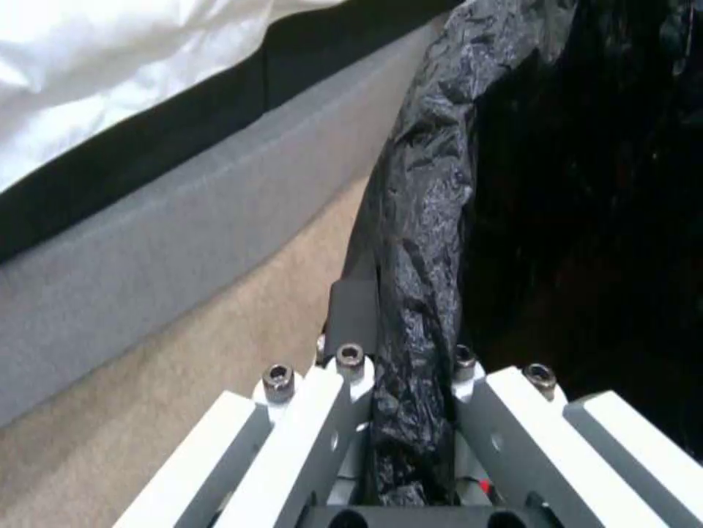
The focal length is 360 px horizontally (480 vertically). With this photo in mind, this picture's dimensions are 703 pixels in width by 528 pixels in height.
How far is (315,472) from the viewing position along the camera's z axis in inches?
2.93

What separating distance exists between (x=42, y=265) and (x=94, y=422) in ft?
0.572

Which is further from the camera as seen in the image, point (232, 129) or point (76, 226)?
point (232, 129)

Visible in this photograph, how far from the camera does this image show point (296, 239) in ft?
2.140

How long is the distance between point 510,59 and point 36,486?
0.553 metres

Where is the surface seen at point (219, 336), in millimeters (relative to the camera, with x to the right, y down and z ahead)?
(-201, 77, 533)

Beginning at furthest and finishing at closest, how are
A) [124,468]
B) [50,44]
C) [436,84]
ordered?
[124,468], [50,44], [436,84]

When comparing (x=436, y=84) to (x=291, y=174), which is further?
(x=291, y=174)

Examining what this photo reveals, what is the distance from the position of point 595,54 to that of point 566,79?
0.014 metres

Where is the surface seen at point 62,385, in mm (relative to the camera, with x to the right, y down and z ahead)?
(-368, 112, 447)

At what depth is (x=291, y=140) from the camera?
532 millimetres

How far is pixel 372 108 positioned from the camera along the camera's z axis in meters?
0.692

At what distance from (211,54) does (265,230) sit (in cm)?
25.7

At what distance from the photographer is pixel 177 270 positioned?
0.481m

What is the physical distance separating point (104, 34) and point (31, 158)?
86mm

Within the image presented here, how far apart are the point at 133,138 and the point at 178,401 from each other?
25.9 centimetres

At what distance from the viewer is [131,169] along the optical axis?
375mm

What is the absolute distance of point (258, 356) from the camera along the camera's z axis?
52.6 centimetres

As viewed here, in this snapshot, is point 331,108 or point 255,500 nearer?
point 255,500

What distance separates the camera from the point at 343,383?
3.40 inches

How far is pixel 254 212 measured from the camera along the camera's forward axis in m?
0.536

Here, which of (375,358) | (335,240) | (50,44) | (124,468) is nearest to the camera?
(375,358)

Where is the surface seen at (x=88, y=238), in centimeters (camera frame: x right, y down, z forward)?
(-27.8, -2.2, 37.2)
